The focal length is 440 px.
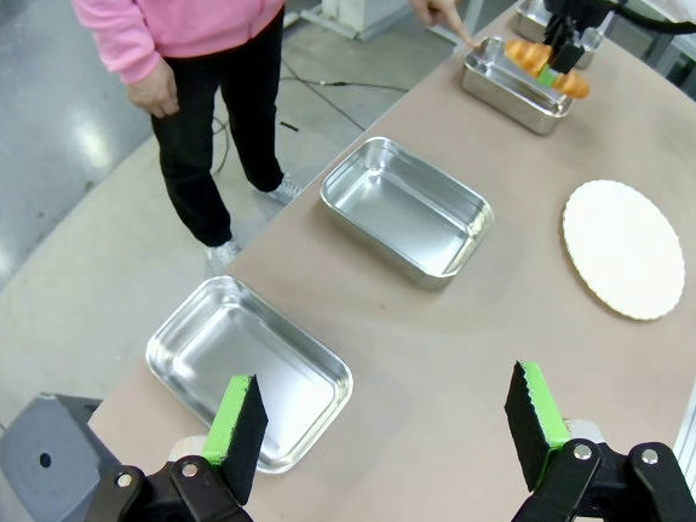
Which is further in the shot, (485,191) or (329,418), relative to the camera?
(485,191)

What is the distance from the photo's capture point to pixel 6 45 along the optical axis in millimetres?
2092

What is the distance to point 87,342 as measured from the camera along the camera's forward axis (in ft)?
4.42

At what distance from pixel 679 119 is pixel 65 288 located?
6.400 ft

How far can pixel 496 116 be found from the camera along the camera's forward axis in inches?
25.47

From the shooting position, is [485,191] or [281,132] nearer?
[485,191]

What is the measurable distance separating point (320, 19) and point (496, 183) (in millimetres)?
1983

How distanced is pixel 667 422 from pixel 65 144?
2283 mm

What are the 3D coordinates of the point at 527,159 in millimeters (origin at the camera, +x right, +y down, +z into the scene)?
(268, -153, 610)

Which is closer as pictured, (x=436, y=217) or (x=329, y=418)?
(x=329, y=418)

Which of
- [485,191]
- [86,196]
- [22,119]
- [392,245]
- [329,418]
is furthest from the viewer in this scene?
[22,119]

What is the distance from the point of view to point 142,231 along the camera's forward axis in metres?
1.55

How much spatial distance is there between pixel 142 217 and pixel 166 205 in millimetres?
108

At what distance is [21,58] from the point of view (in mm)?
2014

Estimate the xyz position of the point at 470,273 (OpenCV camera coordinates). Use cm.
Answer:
(14.8, 1.5, 51.9)

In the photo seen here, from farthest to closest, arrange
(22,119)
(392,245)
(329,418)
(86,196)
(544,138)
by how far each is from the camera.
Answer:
(22,119) > (86,196) > (544,138) > (392,245) > (329,418)

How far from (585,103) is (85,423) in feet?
4.02

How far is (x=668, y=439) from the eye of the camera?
42.9 centimetres

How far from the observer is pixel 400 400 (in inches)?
17.55

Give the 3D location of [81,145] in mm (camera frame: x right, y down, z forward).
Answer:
(-1219, -528, 1711)

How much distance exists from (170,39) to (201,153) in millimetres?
409

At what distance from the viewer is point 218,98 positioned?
1.84 meters

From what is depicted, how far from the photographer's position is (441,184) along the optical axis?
1.716 feet
